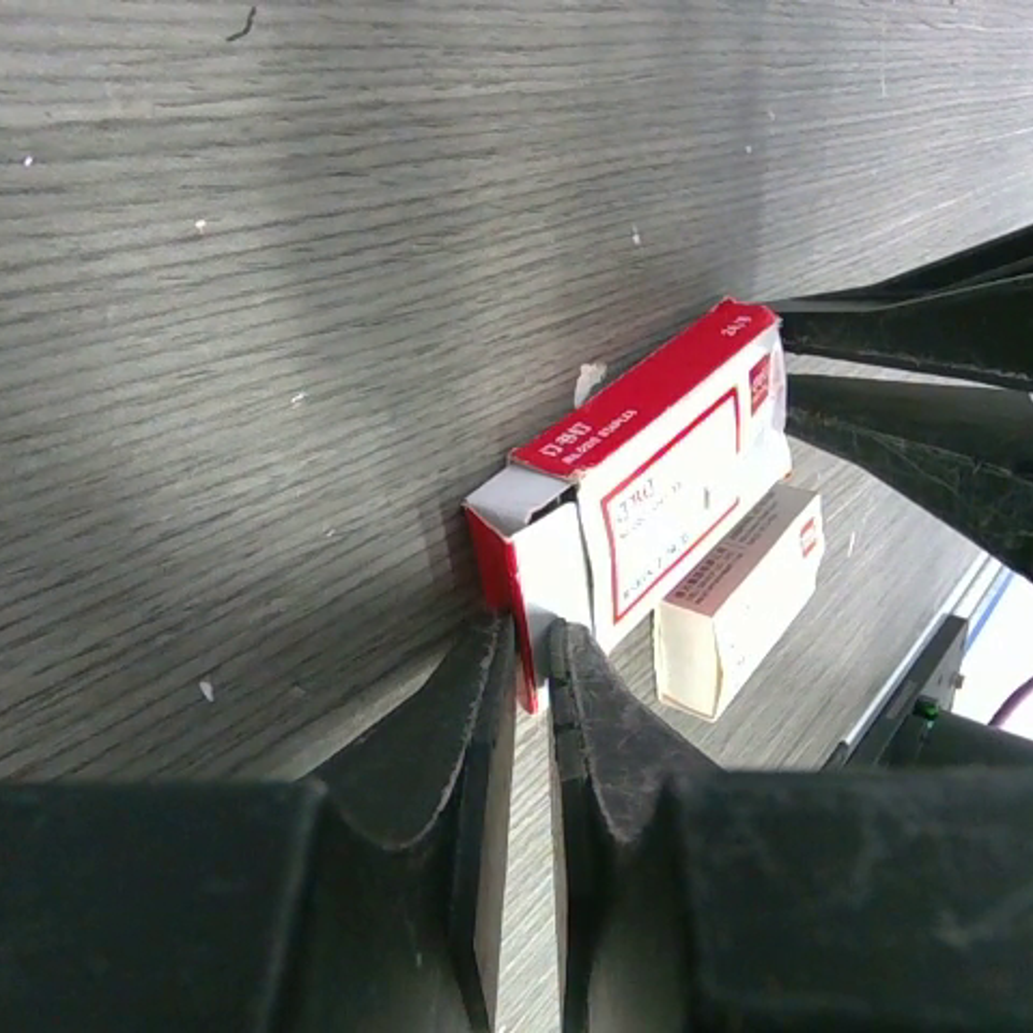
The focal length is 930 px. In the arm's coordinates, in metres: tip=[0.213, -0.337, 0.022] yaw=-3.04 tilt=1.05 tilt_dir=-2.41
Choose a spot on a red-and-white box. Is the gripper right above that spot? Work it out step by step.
Red-and-white box: at (633, 483)
Where the gripper would land: (482, 620)
Error right in the image: about 0.018 m
Error up in the image: about 0.022 m
Image right, in the arm's axes = (cos(yaw), sin(yaw)) = (cos(-3.04), sin(-3.04)) = (-0.995, -0.101)
Image up, in the arm's axes = (-sin(yaw), cos(yaw)) = (0.101, -0.995)
Move = error right * image right + error up * image up = 0.018 * (-0.995, -0.101) + 0.022 * (0.101, -0.995) = (-0.016, -0.024) m
New position = tip + move = (0.213, -0.337) + (-0.016, -0.024) = (0.197, -0.361) m
Distance to move = sqrt((-0.016)^2 + (-0.024)^2) = 0.029 m
Lined up (within 0.02 m)? 0.029 >= 0.02, so no
